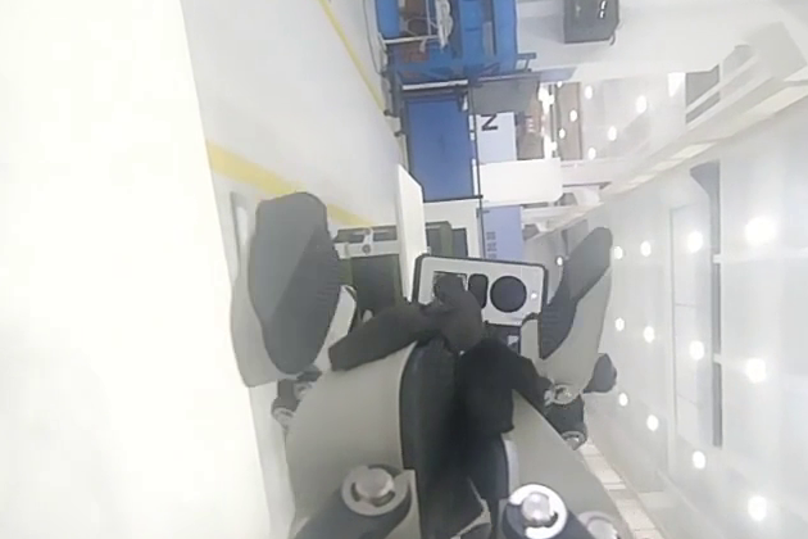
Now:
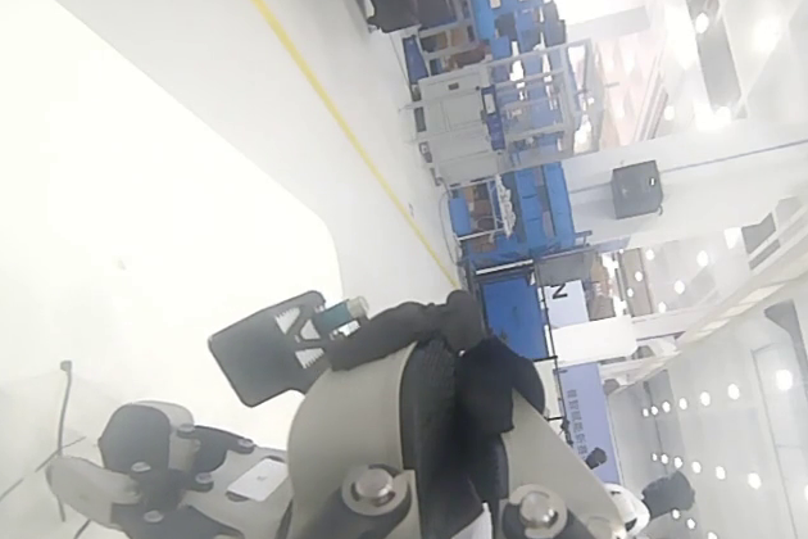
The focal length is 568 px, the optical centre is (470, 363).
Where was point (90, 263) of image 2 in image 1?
out of view
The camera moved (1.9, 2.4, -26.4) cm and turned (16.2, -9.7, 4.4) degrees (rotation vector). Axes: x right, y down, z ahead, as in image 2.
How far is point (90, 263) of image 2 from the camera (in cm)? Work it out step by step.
Same point in image 1: out of view, so can't triangulate
Depth by eye ≈ 39.4 cm
